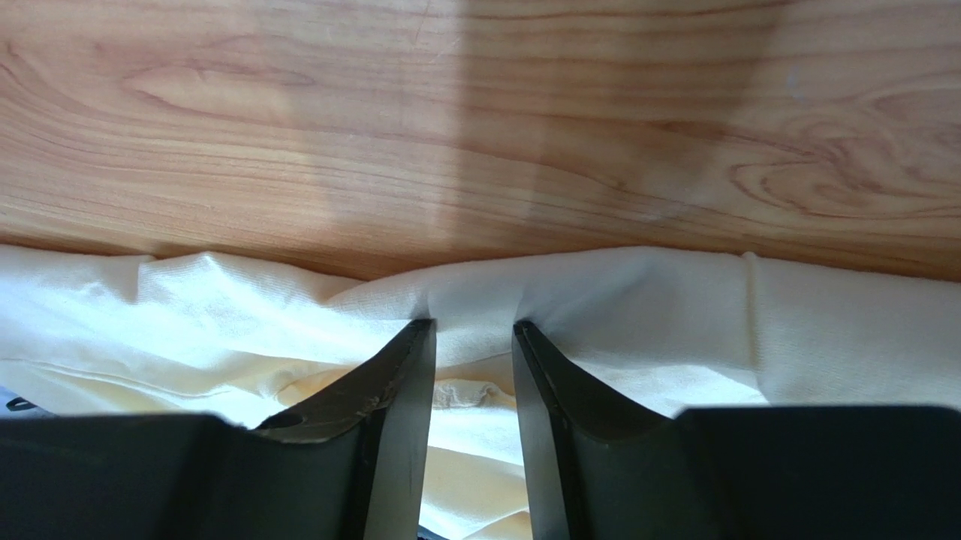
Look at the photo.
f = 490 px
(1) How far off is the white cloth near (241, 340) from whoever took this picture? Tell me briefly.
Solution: The white cloth near (241, 340) sits about 18 cm away.
